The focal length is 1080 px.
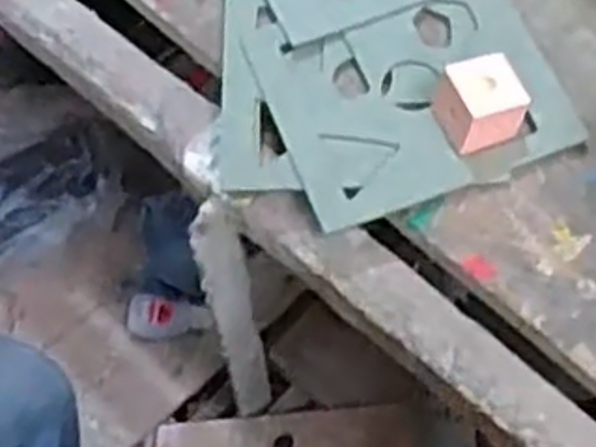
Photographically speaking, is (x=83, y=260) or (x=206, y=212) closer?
(x=206, y=212)

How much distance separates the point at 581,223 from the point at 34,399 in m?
0.308

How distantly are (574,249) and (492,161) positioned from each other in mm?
57

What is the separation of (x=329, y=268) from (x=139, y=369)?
14.00 inches

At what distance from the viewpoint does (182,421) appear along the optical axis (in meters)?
0.810

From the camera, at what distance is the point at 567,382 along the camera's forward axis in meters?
0.470

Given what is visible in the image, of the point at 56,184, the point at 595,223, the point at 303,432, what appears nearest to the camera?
the point at 595,223

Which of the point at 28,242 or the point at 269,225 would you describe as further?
the point at 28,242

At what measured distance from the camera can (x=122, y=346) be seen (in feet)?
2.758

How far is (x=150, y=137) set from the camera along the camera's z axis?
55.7 cm

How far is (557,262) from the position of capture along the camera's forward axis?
1.597ft

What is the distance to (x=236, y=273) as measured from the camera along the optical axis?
61.2 centimetres

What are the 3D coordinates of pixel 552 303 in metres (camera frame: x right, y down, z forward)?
(0.114, 0.036, 0.477)

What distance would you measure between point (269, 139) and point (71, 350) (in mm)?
387

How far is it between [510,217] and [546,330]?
5.7cm

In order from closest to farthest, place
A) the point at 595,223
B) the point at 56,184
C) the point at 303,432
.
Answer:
the point at 595,223
the point at 303,432
the point at 56,184

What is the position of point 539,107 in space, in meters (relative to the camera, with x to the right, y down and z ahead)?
(0.118, -0.057, 0.521)

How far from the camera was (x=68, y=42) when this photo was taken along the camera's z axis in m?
0.585

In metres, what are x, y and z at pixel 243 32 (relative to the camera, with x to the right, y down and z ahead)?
(-0.028, -0.098, 0.550)

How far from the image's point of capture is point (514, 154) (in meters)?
0.507

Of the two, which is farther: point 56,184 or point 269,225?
point 56,184

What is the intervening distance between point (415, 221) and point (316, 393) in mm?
330

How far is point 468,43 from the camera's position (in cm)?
53.8
